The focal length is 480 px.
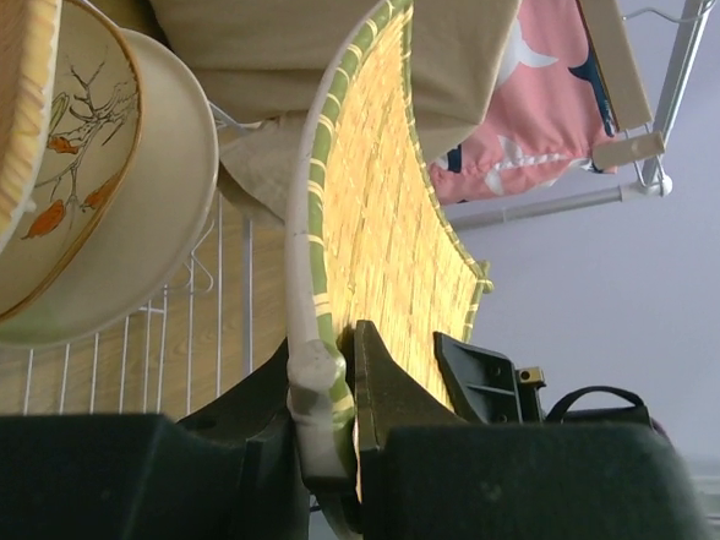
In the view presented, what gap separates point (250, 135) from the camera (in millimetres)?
452

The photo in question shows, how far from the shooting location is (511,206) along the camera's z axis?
2.448 feet

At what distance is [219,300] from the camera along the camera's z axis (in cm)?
61.0

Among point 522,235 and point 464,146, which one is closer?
point 464,146

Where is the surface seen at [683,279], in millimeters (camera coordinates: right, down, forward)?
(520, 16, 764)

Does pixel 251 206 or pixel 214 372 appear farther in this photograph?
pixel 214 372

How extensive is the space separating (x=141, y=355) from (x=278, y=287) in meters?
0.31

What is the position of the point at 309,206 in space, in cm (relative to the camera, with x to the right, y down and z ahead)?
(-1.2, -1.5, 11.0)

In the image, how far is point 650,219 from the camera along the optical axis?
771 millimetres

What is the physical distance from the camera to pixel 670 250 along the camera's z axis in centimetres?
76.6

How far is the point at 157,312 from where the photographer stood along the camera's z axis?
51.6 cm

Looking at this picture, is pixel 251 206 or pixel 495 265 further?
pixel 495 265

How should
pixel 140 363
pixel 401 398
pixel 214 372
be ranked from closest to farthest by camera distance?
pixel 401 398 < pixel 140 363 < pixel 214 372

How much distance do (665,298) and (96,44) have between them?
2.759 ft

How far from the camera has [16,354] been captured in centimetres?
36.5

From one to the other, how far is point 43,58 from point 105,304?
13.9 cm

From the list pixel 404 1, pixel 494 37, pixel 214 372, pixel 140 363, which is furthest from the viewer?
pixel 214 372

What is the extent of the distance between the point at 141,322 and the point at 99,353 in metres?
0.06

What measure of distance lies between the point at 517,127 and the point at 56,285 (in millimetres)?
376

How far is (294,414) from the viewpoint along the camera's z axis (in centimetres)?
8.3

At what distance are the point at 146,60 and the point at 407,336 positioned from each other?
0.774 ft

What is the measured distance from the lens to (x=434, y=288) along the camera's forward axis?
27.0 centimetres

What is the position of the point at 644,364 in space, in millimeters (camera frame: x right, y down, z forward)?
(474, 157, 794)
